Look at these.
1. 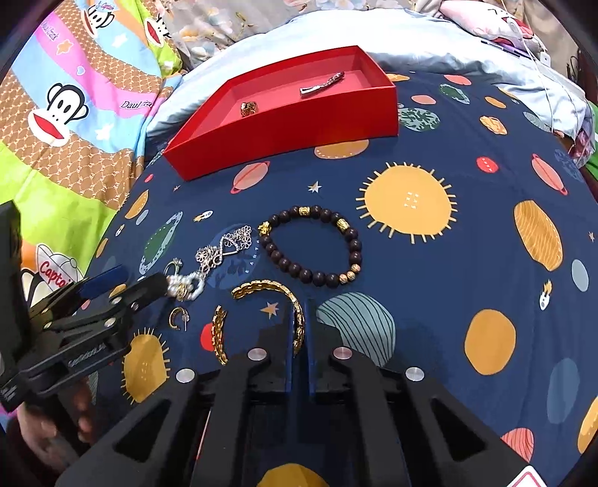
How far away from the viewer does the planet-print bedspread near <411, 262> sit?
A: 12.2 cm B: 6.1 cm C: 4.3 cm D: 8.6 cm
A
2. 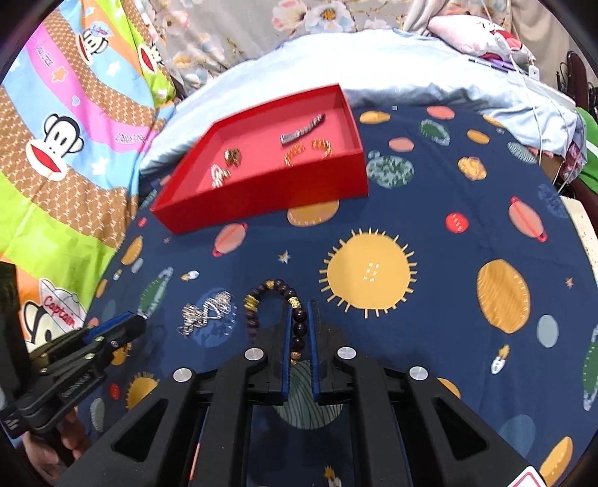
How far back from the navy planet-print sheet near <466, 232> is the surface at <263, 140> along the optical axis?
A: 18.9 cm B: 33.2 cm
A
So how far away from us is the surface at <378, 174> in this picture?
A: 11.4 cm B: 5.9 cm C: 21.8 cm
C
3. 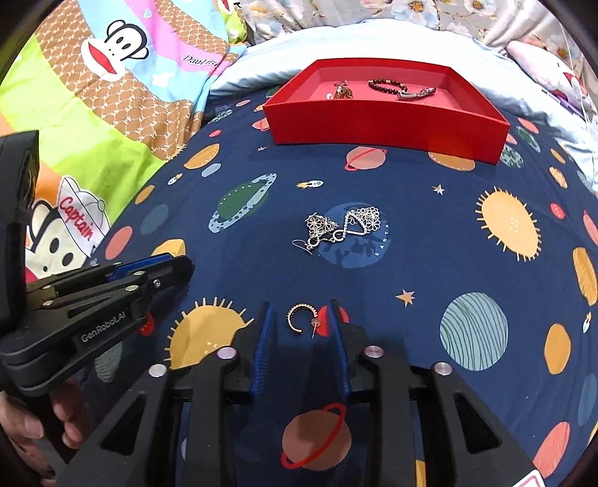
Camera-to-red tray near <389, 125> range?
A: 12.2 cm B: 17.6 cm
B
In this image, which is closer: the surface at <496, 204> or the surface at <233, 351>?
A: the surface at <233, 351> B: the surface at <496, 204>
A
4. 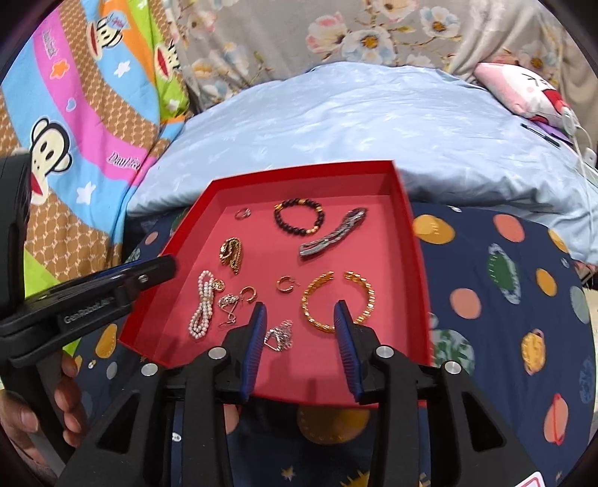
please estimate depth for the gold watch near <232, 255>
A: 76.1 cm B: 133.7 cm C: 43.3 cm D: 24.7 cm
D
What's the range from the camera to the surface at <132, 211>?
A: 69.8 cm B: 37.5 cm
B
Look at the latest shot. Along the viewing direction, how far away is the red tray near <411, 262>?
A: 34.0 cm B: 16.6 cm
B
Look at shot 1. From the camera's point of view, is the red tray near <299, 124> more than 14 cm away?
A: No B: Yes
B
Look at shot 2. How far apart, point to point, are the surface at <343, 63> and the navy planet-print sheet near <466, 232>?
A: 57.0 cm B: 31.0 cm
A
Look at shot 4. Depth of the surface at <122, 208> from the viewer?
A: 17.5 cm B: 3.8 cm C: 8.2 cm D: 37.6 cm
D
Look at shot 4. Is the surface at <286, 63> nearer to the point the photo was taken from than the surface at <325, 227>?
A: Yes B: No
B
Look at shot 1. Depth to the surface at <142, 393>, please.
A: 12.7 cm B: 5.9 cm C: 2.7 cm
A
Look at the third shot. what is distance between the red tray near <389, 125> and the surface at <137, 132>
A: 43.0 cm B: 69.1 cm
A
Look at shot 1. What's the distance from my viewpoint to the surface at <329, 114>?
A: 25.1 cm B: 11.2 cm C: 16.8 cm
C
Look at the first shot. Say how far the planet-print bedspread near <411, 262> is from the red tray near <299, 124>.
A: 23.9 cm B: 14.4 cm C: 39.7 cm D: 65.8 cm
B
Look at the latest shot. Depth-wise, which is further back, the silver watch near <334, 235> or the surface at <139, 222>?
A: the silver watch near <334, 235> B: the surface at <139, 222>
B
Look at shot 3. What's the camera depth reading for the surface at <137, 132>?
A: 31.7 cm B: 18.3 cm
A
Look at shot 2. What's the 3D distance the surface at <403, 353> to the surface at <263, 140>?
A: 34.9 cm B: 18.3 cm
A
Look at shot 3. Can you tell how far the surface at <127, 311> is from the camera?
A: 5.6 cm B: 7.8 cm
B
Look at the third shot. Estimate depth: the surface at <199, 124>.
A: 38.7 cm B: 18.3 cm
A
